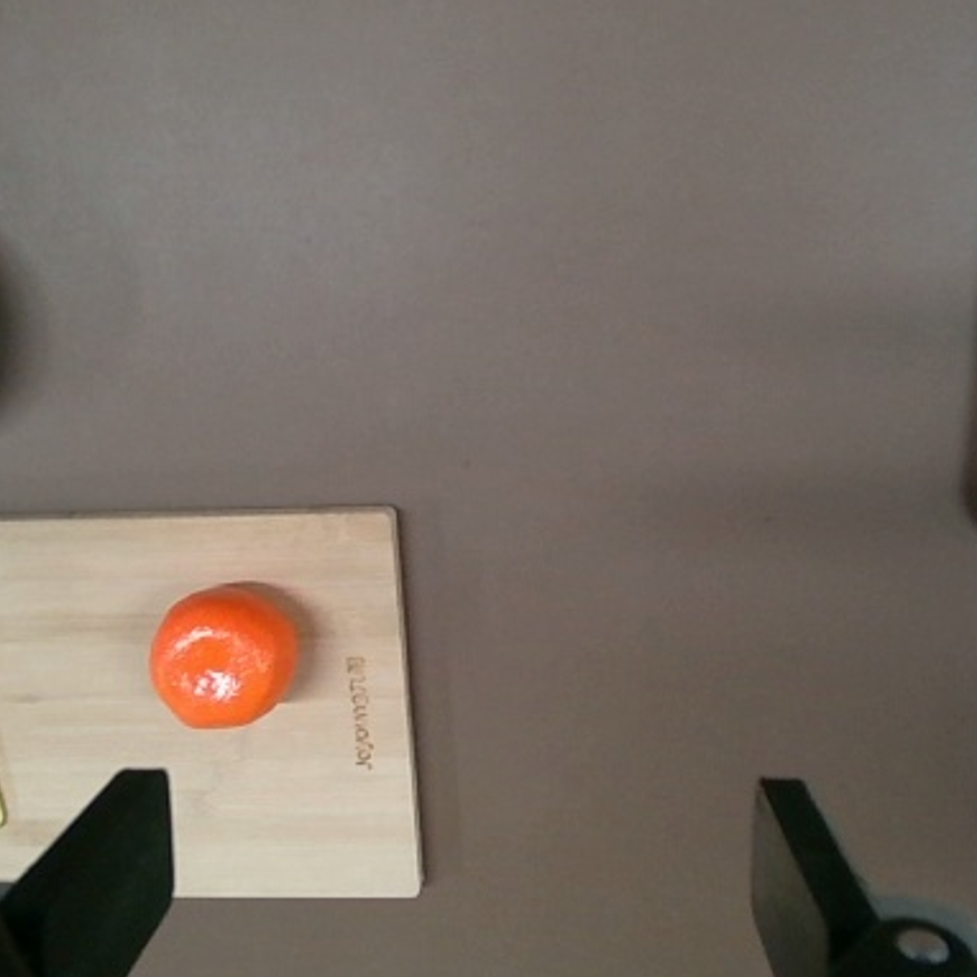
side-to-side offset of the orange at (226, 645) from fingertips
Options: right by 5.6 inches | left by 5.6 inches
left by 5.6 inches

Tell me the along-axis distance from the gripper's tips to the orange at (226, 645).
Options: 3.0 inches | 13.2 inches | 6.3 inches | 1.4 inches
13.2 inches

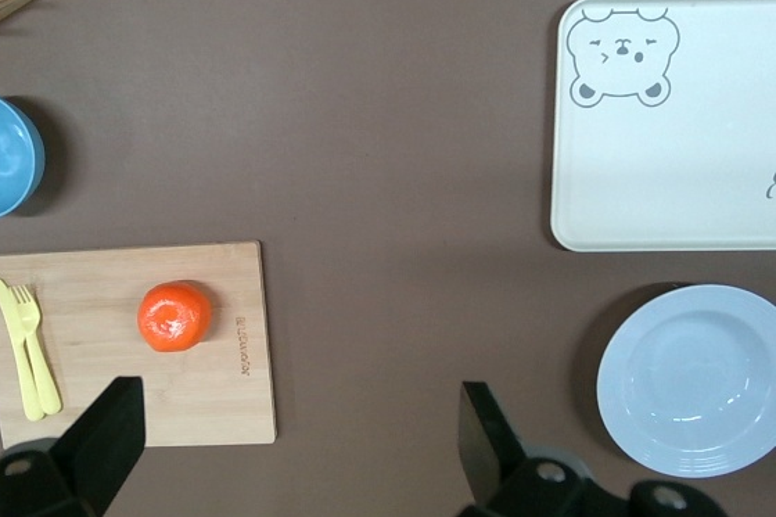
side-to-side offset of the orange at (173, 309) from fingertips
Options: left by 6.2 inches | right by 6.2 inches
left by 6.2 inches

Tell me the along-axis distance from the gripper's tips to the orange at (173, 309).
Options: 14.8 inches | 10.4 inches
14.8 inches

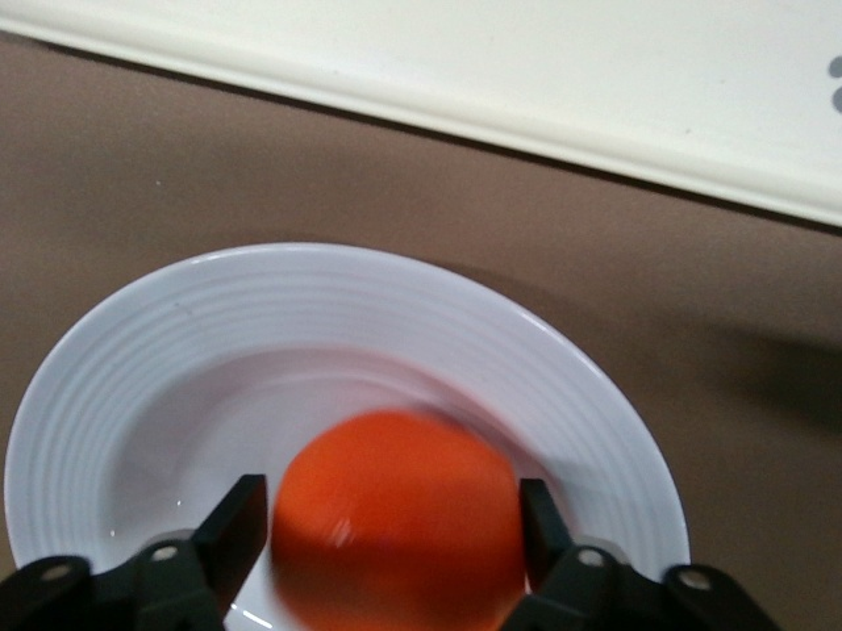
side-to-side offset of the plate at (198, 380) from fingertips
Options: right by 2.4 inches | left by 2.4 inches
left by 2.4 inches

